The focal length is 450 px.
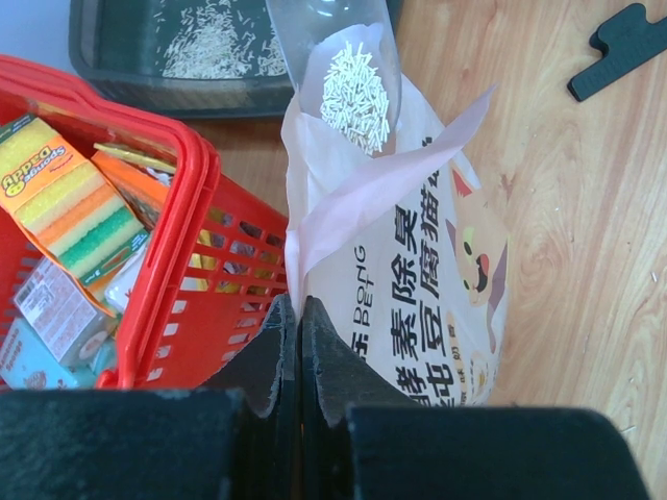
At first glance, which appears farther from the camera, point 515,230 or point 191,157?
point 515,230

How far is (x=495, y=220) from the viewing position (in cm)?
32.8

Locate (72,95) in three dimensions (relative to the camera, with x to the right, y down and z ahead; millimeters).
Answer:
(-157, -93, 260)

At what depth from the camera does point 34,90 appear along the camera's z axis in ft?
0.928

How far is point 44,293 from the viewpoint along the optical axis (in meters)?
0.438

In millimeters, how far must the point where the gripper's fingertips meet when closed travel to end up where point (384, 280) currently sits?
70

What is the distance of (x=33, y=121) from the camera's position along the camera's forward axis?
1.266 ft

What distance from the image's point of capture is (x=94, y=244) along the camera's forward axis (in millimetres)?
362

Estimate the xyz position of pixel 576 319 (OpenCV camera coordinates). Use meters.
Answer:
(0.195, 0.056, 0.373)

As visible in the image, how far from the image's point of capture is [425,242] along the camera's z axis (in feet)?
0.809

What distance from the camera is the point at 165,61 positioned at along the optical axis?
54.7 centimetres

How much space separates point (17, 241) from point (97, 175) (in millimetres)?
171

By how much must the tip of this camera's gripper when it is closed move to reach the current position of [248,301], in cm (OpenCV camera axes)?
(-5.9, 2.4, 21.9)

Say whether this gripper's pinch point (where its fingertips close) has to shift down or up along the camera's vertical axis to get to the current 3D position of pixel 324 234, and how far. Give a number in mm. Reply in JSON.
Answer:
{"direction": "up", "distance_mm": 24}

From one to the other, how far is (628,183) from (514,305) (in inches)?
5.11

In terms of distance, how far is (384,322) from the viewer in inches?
8.06

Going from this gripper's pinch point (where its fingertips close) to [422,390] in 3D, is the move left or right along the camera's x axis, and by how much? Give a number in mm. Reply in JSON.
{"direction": "right", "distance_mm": 53}

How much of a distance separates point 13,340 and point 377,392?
1.671ft

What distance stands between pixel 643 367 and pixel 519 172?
0.179 meters

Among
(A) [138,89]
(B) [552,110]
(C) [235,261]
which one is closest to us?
(C) [235,261]

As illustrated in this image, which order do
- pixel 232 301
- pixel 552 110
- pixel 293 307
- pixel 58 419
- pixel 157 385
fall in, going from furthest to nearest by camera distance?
1. pixel 552 110
2. pixel 232 301
3. pixel 157 385
4. pixel 293 307
5. pixel 58 419

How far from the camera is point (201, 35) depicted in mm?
530

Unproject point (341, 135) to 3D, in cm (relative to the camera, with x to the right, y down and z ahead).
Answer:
(0.3, -4.9, 19.5)

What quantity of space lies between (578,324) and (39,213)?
435 millimetres

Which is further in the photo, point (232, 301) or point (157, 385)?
point (232, 301)

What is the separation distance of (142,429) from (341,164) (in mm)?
167

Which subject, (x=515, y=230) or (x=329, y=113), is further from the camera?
(x=515, y=230)
